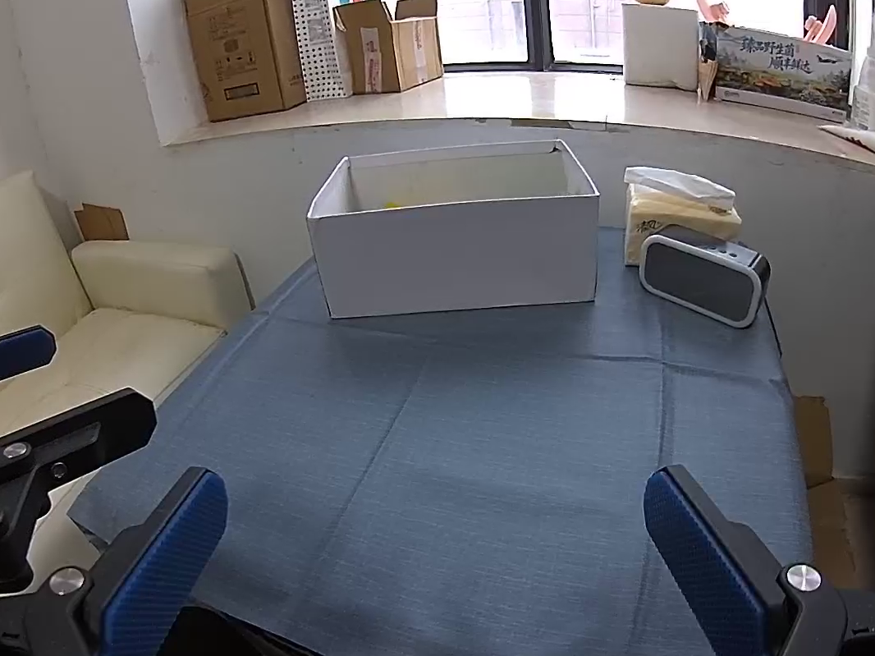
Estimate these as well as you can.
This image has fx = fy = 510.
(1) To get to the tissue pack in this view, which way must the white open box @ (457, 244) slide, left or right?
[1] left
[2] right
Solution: 2
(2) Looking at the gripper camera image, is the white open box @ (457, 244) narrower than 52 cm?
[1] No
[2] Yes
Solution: 2
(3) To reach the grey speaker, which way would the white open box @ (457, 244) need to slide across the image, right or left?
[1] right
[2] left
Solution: 1
